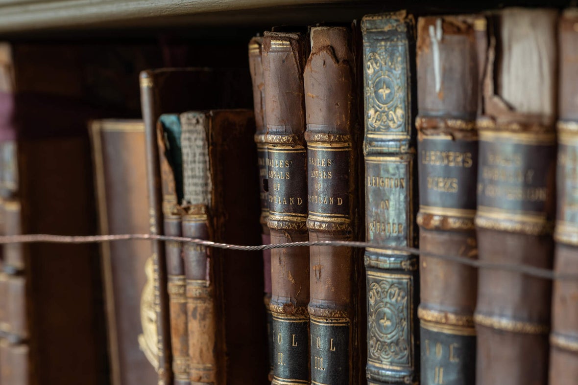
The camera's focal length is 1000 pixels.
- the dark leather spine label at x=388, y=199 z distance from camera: 432 mm
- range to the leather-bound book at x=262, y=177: 504 mm
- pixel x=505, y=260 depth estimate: 401 mm
